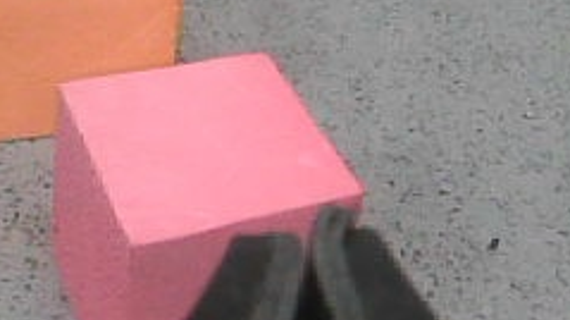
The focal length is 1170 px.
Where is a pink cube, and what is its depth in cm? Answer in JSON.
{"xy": [189, 156], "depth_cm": 27.6}
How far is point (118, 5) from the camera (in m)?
0.341
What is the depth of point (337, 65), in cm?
41.8
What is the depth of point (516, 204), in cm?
37.0
